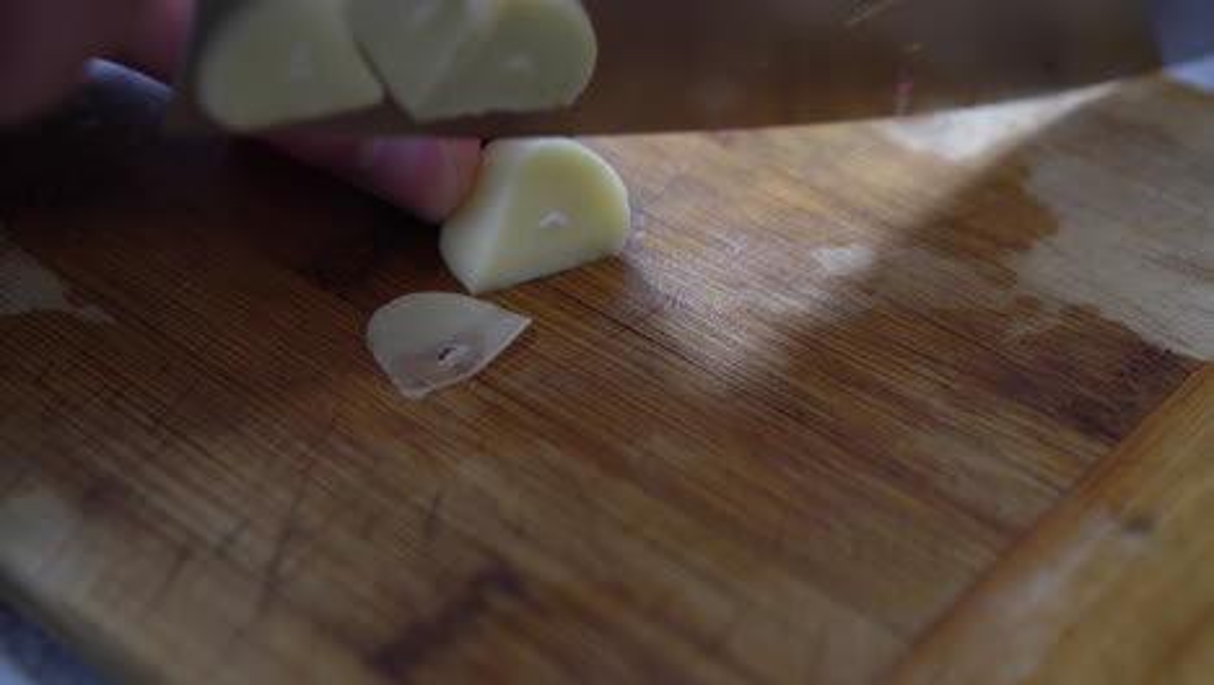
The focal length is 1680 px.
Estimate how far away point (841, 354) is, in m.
0.155
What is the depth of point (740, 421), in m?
0.148
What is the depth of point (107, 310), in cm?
15.4
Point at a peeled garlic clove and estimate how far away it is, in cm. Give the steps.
Pixel: (535, 214)
Endpoints: (444, 255), (618, 177)
Span in pixels = sqrt((618 - 444)**2 + (255 - 177)**2) = 191 px
Physical span ~ 1.8 cm
Depth = focal length * physical span / span in pixels = 1680 * 1.8 / 191 = 15.8 cm
